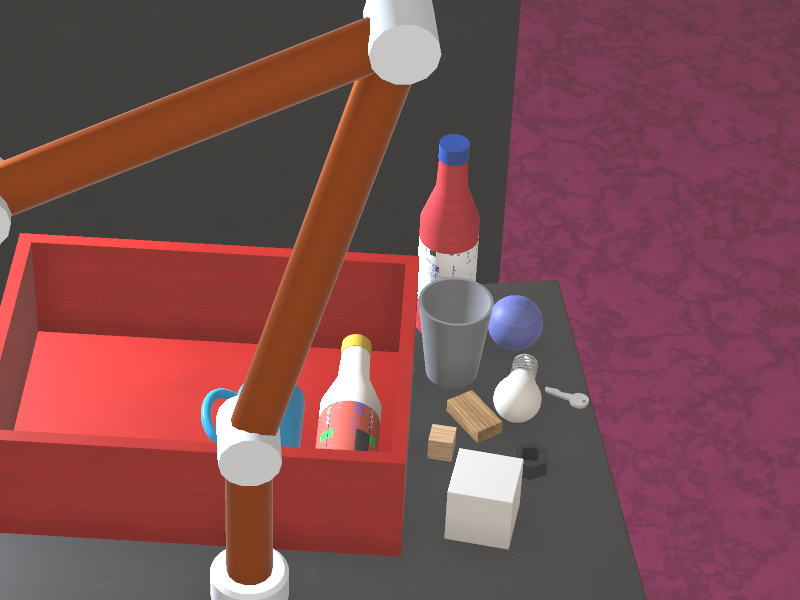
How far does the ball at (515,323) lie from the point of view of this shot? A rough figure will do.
about 8 ft

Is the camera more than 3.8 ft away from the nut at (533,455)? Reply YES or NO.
YES

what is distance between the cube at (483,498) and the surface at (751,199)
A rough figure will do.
about 6 ft

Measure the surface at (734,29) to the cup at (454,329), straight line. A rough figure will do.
about 7 ft

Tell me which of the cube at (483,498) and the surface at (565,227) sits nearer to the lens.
the cube at (483,498)

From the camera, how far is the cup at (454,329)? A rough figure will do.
about 8 ft

